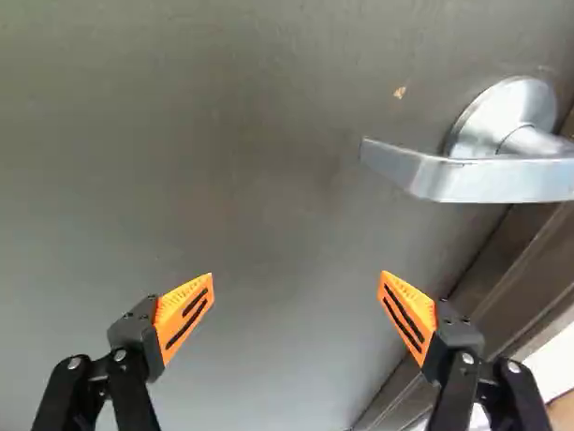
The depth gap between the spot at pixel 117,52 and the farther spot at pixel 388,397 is 14.1 inches.
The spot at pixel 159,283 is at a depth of 8.2 inches.
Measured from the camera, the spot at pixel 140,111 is 5.3 inches away.
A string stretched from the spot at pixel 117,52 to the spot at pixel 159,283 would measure 6.9 inches.
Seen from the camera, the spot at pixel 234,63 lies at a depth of 5.0 inches.
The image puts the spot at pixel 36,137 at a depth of 5.2 inches.
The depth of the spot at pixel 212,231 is 7.3 inches.
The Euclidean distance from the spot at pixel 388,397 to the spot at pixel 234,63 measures 26.0 inches.
